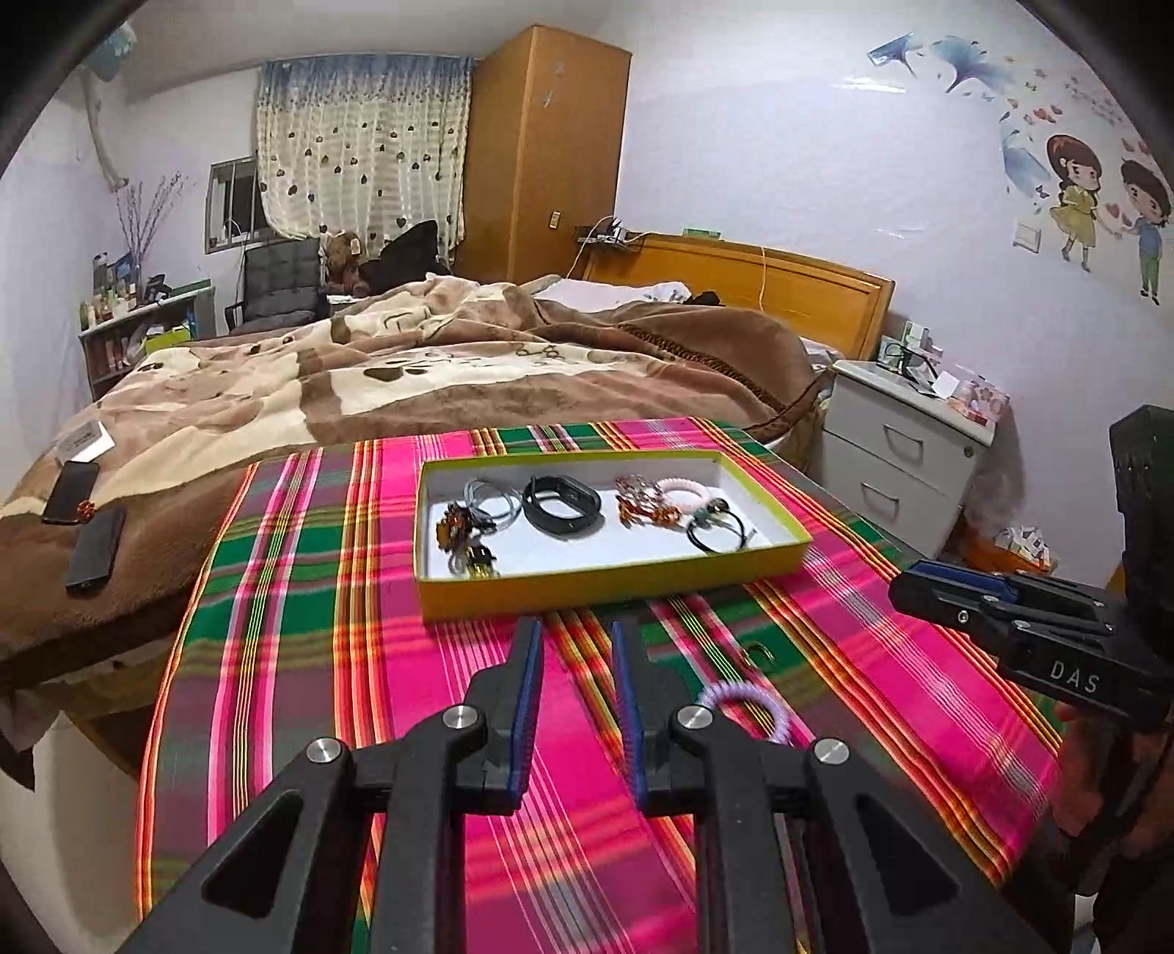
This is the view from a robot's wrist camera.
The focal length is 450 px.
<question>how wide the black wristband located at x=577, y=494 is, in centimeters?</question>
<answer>Best guess: 6.2 cm.</answer>
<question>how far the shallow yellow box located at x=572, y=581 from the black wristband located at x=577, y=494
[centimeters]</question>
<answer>My estimate is 11.7 cm.</answer>
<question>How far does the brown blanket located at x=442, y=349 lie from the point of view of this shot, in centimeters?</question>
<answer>About 101.3 cm.</answer>
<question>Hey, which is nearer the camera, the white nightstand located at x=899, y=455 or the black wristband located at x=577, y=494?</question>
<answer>The black wristband sits closer.</answer>
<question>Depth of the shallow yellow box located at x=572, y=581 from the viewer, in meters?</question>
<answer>It's about 0.263 m away.</answer>
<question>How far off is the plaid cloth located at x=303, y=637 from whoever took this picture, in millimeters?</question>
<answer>Somewhere near 226 mm.</answer>
